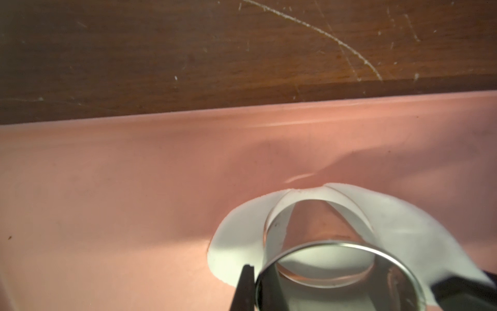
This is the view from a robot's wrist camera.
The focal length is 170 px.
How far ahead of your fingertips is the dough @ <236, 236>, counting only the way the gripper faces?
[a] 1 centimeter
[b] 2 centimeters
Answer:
[b] 2 centimeters
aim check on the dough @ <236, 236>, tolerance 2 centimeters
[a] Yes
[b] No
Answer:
[a] Yes
